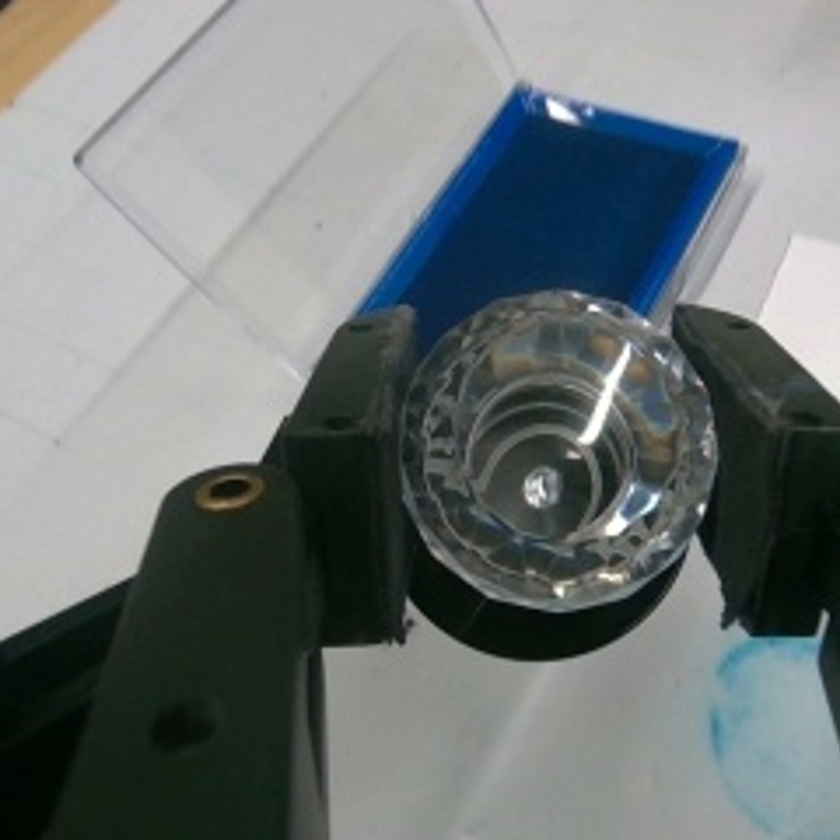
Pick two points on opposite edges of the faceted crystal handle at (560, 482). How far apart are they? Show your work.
True size ≈ 3.8 cm
Endpoints: (560, 292), (560, 610)
Size in pixels = 610 - 292 = 318 px
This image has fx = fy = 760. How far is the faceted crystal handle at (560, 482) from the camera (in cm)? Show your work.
Depth = focal length × true size / size in pixels = 760 × 3.8 / 318 = 9.1 cm
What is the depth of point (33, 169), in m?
0.316
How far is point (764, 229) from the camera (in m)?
0.250
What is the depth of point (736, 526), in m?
0.089
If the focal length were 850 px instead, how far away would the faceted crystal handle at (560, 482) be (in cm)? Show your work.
Depth = focal length × true size / size in pixels = 850 × 3.8 / 318 = 10.2 cm
